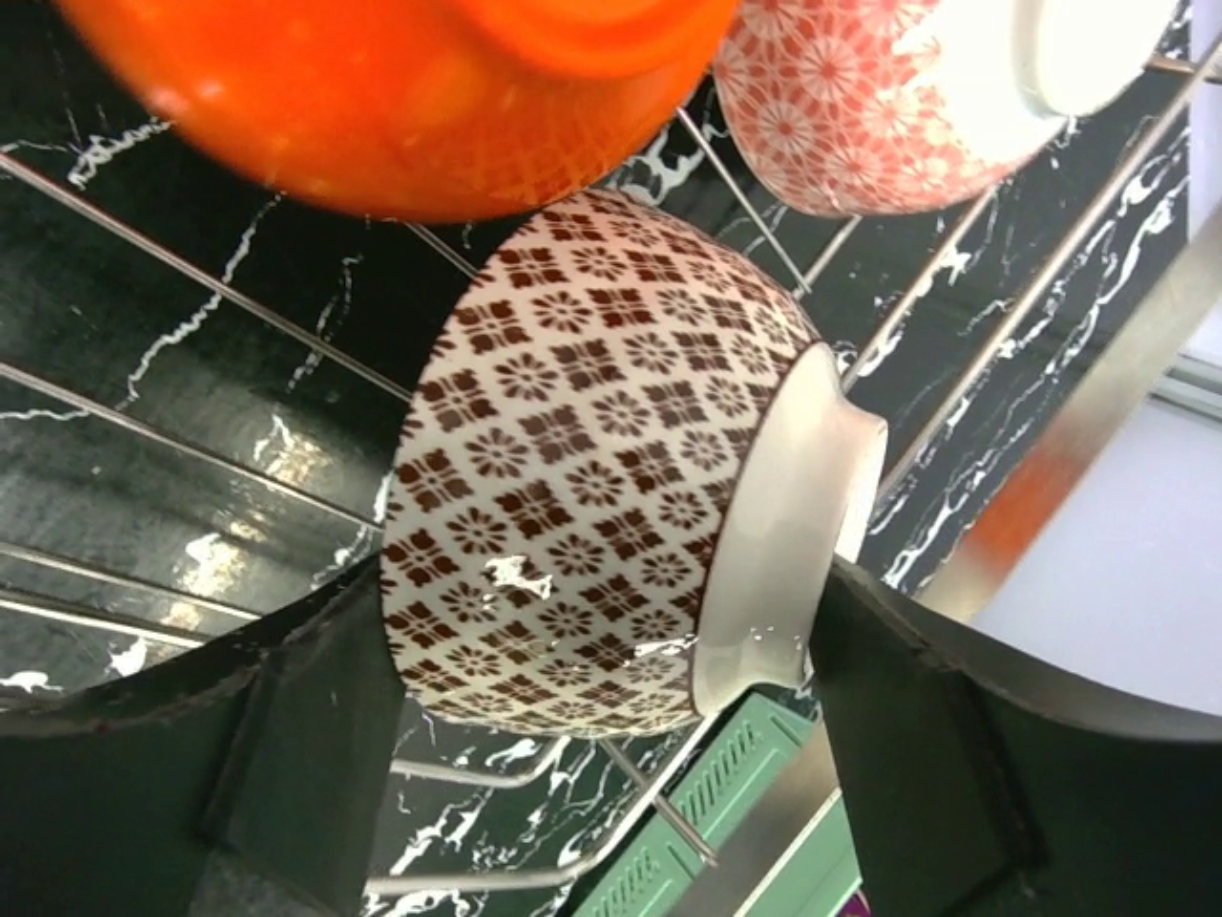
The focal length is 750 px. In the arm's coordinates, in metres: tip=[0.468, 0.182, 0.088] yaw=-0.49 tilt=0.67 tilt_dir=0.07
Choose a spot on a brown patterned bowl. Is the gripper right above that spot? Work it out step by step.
Brown patterned bowl: pixel (638, 463)
Going straight down, the gripper lands at: (609, 564)
Offset right in the image ≈ -0.012 m (measured in the arm's xy plane; from this camera angle, the point appears right of the landing spot)
Offset up in the image ≈ 0.040 m
Image right, in the arm's axes = (cos(yaw), sin(yaw)) = (cos(-0.49), sin(-0.49)) = (0.882, -0.471)
Image up, in the arm's axes = (-sin(yaw), cos(yaw)) = (0.471, 0.882)
Move = offset right · image right + offset up · image up = -0.012 · (0.882, -0.471) + 0.040 · (0.471, 0.882) = (0.008, 0.041) m
New position = tip + move = (0.468, 0.182) + (0.008, 0.041) = (0.476, 0.223) m
Length of the move = √(0.008² + 0.041²) = 0.042 m
Lined up (within 0.02 m)? 0.042 ≥ 0.02, so no
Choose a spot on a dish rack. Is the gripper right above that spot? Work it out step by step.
Dish rack: pixel (799, 276)
Going straight down, the gripper lands at: (609, 564)
Offset right in the image ≈ 0.127 m
Offset up in the image ≈ 0.018 m
Image right, in the arm's axes = (cos(yaw), sin(yaw)) = (cos(-0.49), sin(-0.49)) = (0.882, -0.471)
Image up, in the arm's axes = (-sin(yaw), cos(yaw)) = (0.471, 0.882)
Move = offset right · image right + offset up · image up = 0.127 · (0.882, -0.471) + 0.018 · (0.471, 0.882) = (0.120, -0.044) m
New position = tip + move = (0.468, 0.182) + (0.120, -0.044) = (0.588, 0.138) m
Length of the move = √(0.120² + (-0.044)²) = 0.128 m
Lined up (within 0.02 m)? 0.128 ≥ 0.02, so no
